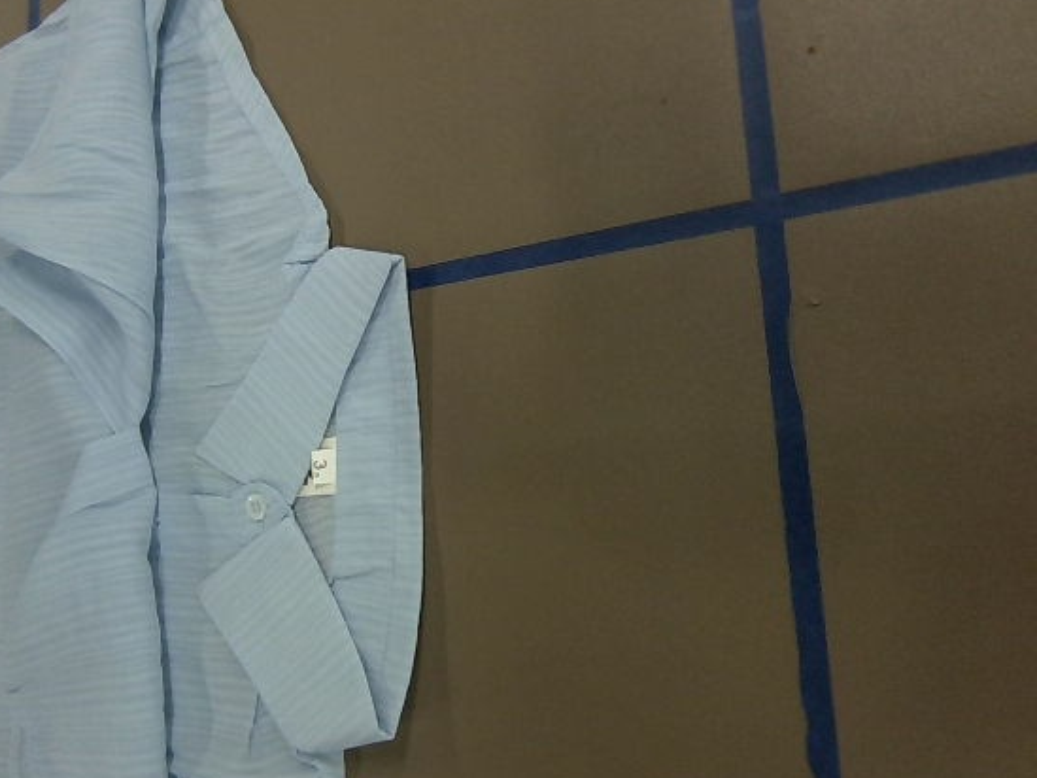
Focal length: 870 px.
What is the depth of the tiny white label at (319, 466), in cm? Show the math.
Real size ≈ 2.2 cm
Opposite edges: (319, 446), (319, 495)
Apparent size = 495 − 446 = 49 px
Distance = focal length × real size / apparent size = 870 × 2.2 / 49 = 39.1 cm
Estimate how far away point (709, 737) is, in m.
0.301
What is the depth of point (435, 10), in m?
0.394
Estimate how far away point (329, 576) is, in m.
0.374
